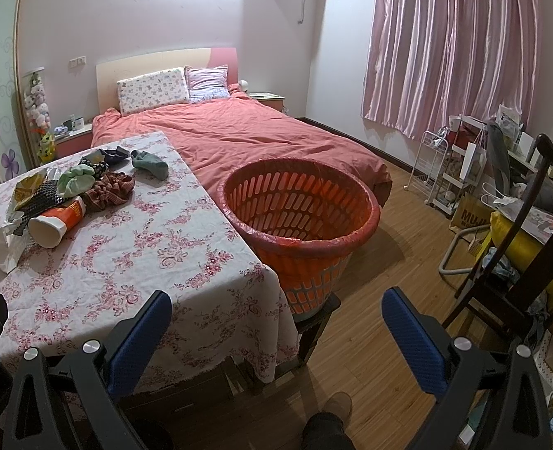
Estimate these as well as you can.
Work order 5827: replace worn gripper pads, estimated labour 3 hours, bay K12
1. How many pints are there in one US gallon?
Eight pints
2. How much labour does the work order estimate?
The work order estimates 3 hours of labour.
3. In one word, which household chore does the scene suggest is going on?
Laundry
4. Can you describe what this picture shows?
A bedroom with a bed under reddish covers, a table with a floral cloth and a pile of small fabric items, a big orange-red plastic basket beside it, clutter along the right wall, and dark gripper fingers with blue pads in the foreground.
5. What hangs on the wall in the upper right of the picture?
A pink curtain hangs there.
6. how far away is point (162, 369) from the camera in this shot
0.8 feet
